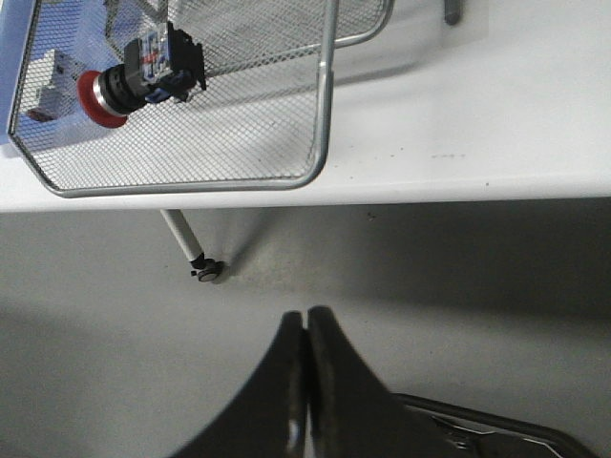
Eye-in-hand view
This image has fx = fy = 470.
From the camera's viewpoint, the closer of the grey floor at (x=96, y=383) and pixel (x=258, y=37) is pixel (x=258, y=37).
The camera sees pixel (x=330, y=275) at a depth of 1201mm.
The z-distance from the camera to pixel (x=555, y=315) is 905mm.
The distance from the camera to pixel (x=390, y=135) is 319mm.
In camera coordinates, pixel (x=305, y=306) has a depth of 1225mm.
